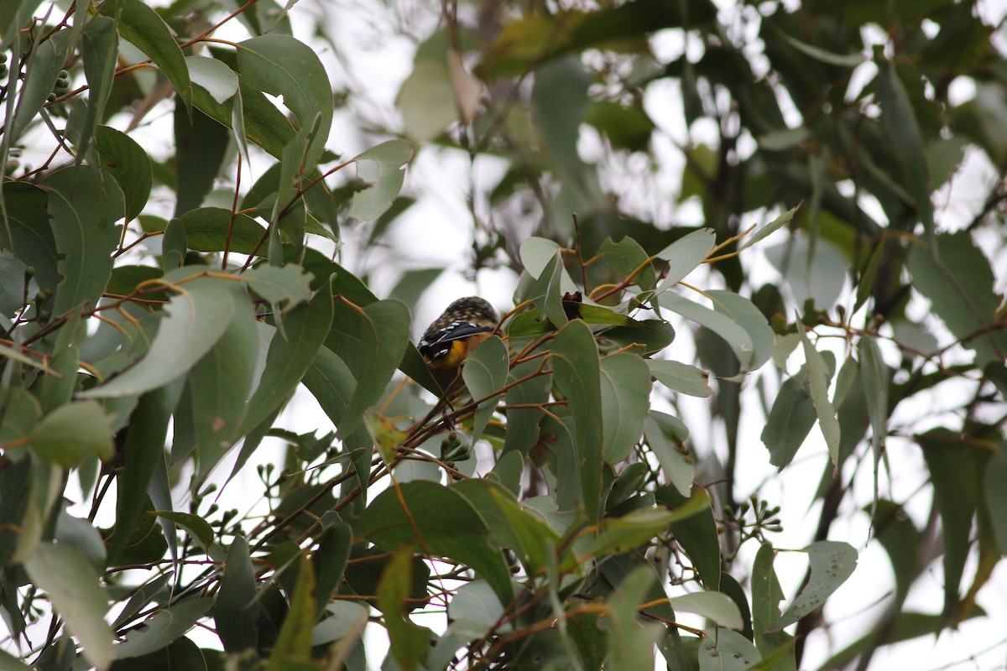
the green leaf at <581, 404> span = 11.5 cm
